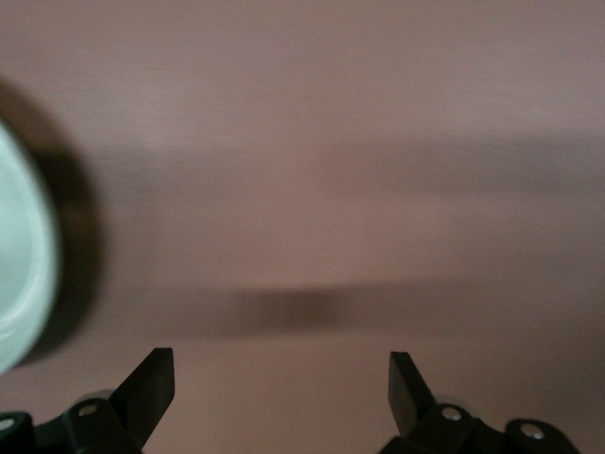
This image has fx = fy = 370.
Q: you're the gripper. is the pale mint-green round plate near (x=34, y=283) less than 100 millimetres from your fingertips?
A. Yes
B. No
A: B
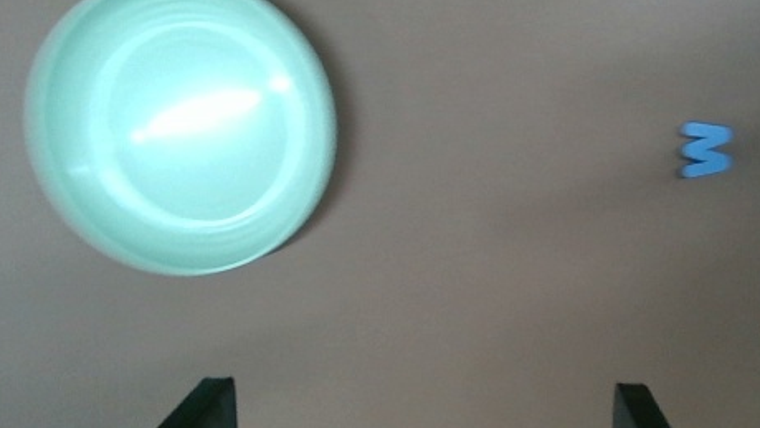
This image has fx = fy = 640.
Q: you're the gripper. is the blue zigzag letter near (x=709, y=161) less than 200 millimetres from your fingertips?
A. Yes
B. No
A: B
